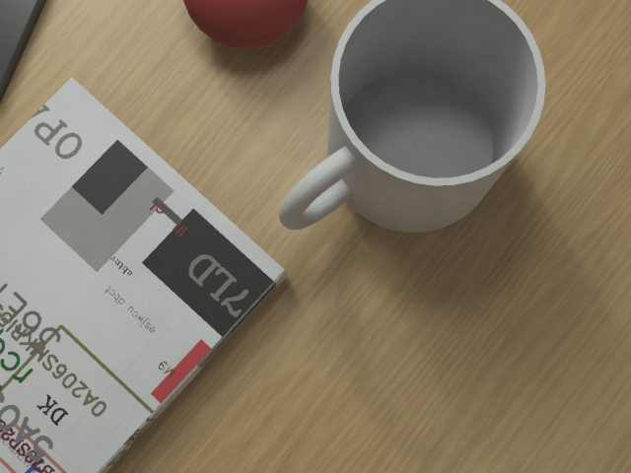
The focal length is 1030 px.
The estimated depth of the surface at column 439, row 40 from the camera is 18 inches.
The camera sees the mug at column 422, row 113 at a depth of 20 inches.
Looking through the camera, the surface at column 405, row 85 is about 20 inches away.
